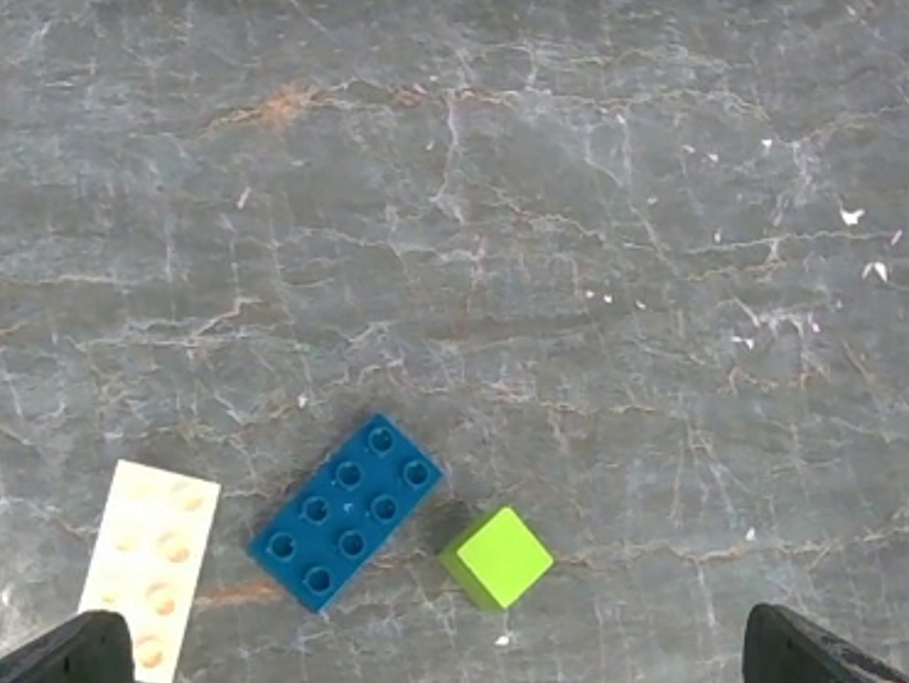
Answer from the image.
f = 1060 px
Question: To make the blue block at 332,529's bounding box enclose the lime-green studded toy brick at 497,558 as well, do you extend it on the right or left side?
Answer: Right

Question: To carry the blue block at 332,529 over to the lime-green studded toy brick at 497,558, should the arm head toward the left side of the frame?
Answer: No

